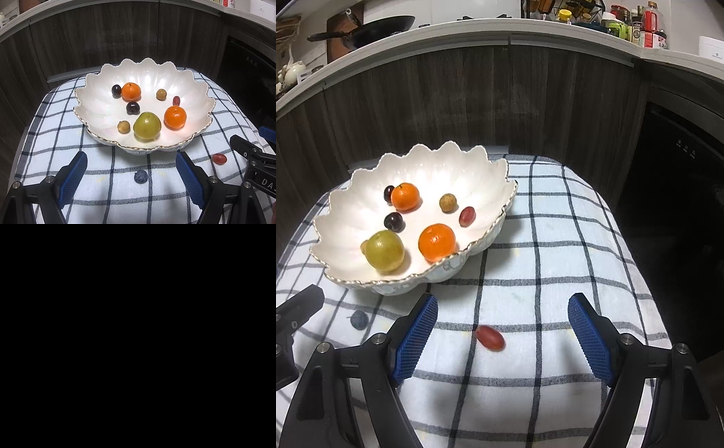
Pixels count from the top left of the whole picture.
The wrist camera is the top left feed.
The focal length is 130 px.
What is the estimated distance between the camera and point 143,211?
5.77 inches

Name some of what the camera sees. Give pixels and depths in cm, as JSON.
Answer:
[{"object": "checked cloth", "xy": [94, 187], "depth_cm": 17.2}, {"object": "blueberry", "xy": [141, 176], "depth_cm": 17.6}, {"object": "bowl", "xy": [98, 92], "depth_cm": 30.2}, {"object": "green fruit", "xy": [147, 125], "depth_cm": 20.9}]

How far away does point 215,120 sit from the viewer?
0.27 m

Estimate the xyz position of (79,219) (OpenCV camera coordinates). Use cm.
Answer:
(-8.5, 15.7, 12.8)

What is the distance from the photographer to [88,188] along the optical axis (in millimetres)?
170

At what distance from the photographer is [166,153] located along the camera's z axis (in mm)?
221

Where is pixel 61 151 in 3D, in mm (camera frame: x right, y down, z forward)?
(-147, 75, 214)

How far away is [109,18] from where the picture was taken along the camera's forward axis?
1.440 ft

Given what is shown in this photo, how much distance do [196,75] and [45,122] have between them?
0.49 m

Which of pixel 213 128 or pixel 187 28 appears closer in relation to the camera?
pixel 213 128

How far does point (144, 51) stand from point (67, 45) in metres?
0.36

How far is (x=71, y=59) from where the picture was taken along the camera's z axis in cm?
53.1

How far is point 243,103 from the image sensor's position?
0.52m

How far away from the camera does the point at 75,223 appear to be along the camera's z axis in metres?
0.12

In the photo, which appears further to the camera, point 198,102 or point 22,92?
point 22,92

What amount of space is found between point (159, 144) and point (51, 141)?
0.725ft

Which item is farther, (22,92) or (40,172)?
(22,92)

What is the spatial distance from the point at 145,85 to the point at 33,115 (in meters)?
0.81
